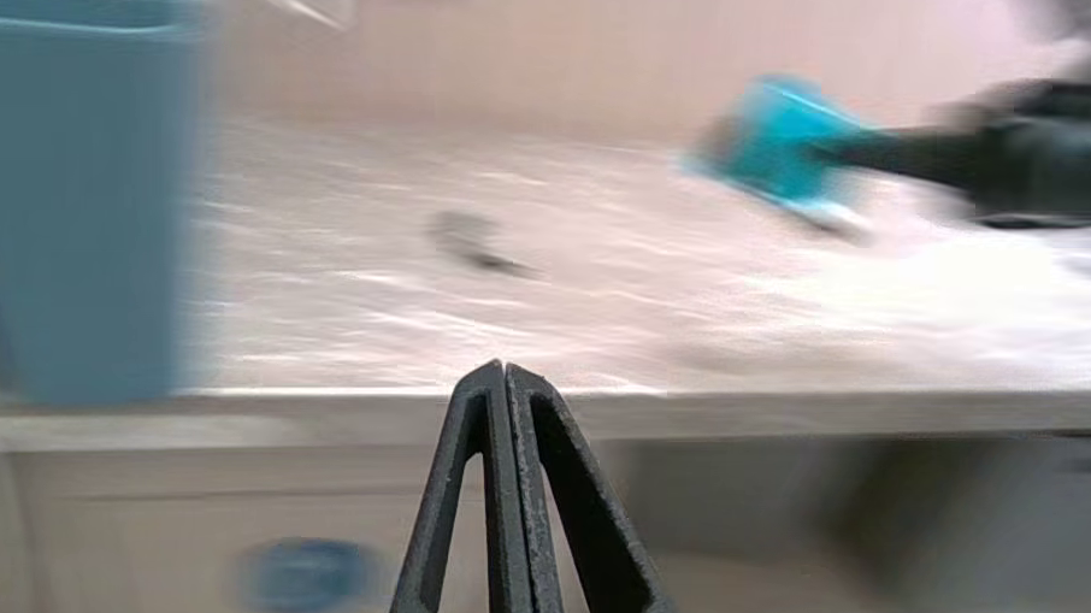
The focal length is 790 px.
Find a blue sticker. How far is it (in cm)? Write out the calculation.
Pixel: (310, 572)
Opposite edges: (249, 578), (370, 578)
Apparent span = 370 - 249 = 121 px
True span: about 9.1 cm
Distance from the camera = focal length * true span / apparent span = 790 * 9.1 / 121 = 59.4 cm
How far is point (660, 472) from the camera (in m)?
0.87
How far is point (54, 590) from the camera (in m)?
0.53
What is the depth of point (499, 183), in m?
0.76
